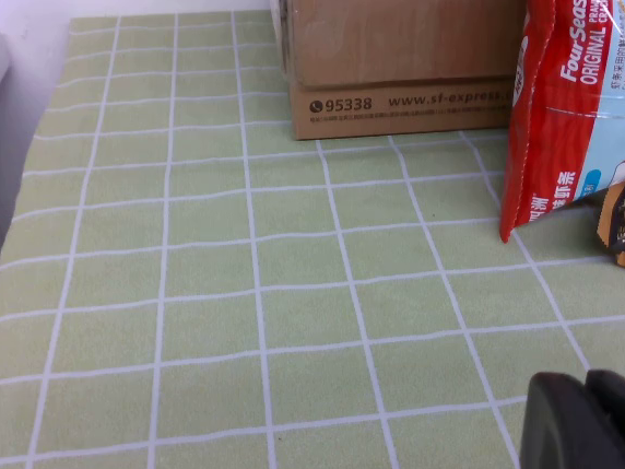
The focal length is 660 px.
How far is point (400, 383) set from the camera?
0.29 metres

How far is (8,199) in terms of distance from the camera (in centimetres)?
70.0

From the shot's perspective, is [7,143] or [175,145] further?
[7,143]

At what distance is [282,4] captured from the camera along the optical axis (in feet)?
1.27

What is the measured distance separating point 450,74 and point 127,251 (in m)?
0.23

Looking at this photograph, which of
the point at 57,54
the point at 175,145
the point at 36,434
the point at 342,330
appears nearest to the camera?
the point at 36,434

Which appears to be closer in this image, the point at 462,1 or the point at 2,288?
the point at 2,288

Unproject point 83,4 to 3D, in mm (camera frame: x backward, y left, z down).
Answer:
(-585, 198, -199)

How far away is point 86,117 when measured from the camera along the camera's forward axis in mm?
471

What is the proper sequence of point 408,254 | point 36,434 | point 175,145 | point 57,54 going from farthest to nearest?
1. point 57,54
2. point 175,145
3. point 408,254
4. point 36,434

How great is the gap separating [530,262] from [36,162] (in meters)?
0.31

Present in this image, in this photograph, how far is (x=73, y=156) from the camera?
17.10 inches

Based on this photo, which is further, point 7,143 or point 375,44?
point 7,143

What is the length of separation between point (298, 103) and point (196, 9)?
0.23m

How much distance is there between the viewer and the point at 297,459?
10.50 inches

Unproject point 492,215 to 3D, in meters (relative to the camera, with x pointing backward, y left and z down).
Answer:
(-0.386, -0.105, -0.011)

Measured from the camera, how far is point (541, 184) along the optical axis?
0.35 metres

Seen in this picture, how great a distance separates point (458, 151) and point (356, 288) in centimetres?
14.6

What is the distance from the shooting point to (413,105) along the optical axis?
0.43 m

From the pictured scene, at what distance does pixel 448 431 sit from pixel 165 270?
0.17 metres

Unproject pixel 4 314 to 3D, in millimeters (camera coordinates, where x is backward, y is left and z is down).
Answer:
(-329, 152, 40)

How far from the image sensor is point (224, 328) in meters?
0.32

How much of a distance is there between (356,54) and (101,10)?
0.974ft
